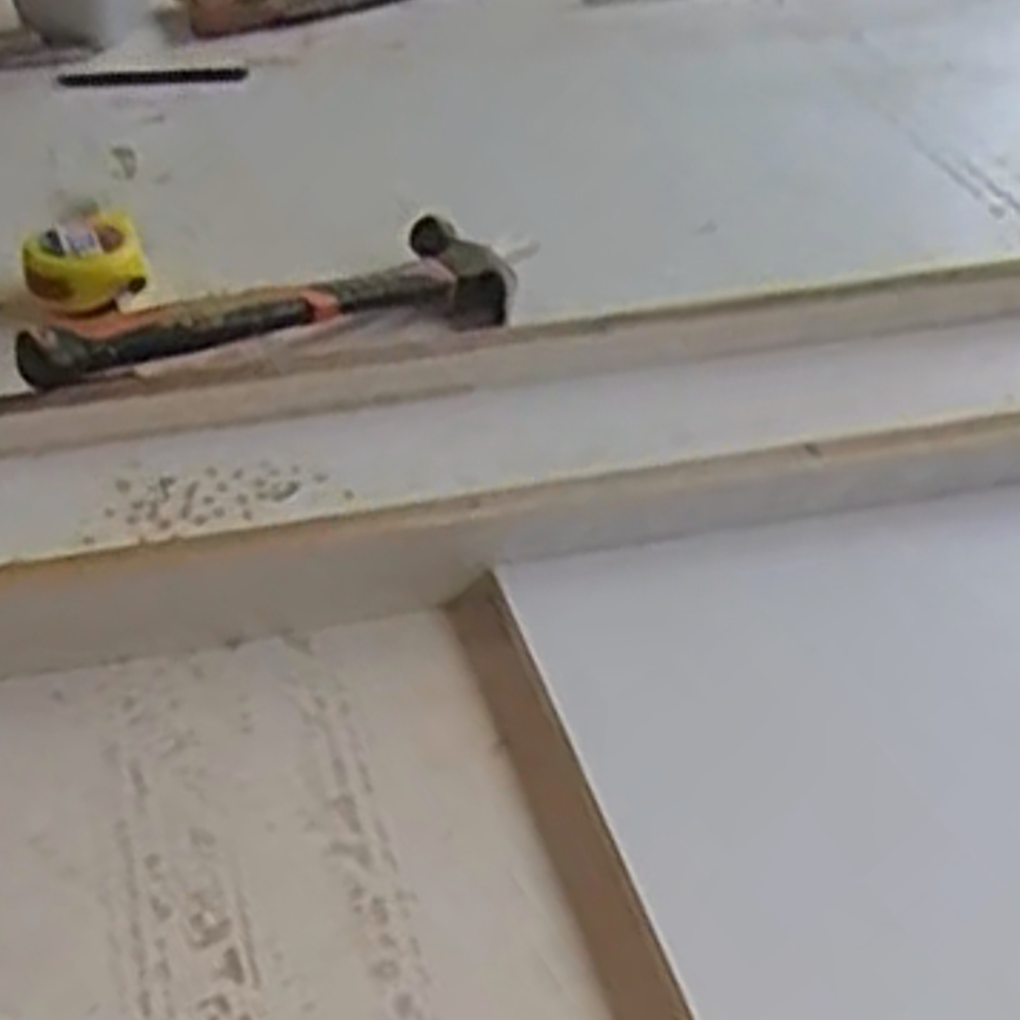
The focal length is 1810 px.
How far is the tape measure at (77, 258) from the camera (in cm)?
98.9
